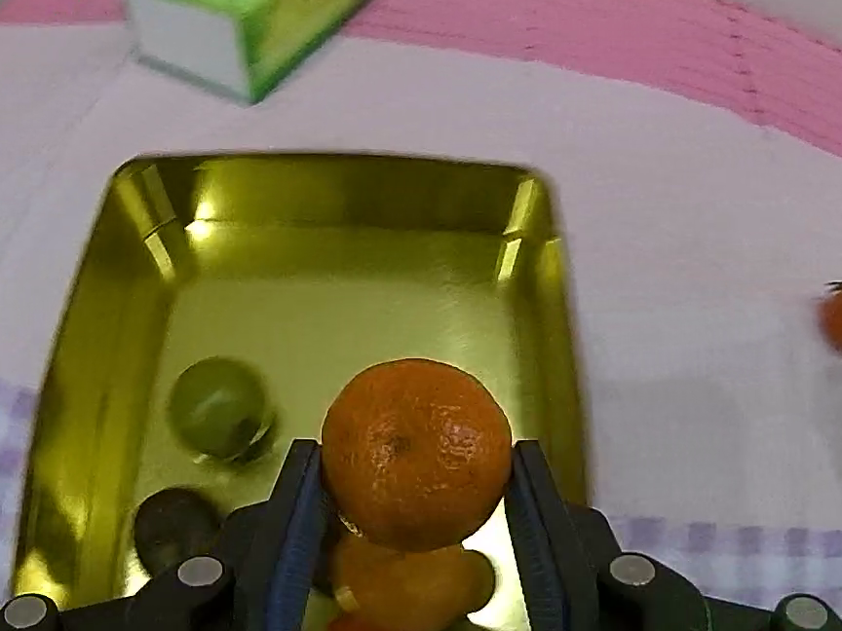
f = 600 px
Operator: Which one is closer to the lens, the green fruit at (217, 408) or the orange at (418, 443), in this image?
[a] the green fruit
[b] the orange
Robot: [b]
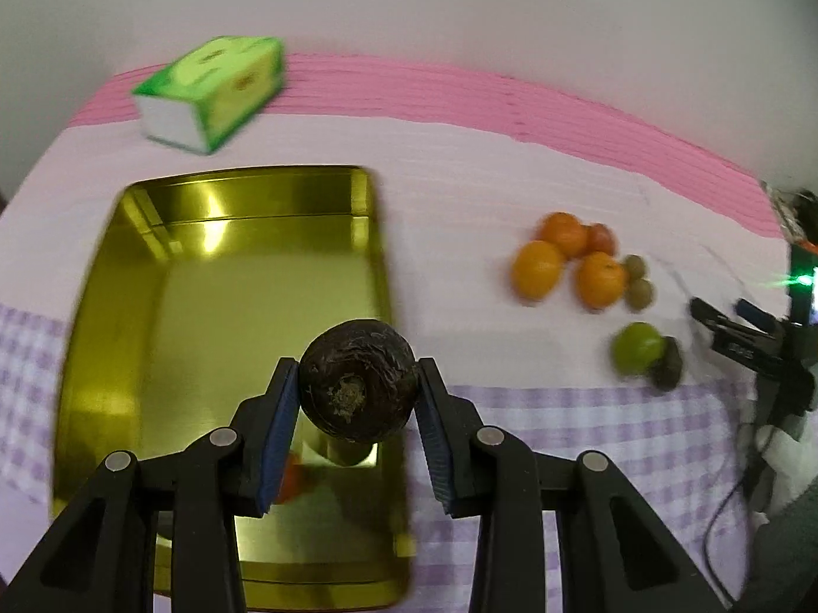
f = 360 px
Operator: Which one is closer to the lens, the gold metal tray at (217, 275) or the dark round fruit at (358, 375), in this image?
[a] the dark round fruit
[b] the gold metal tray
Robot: [a]
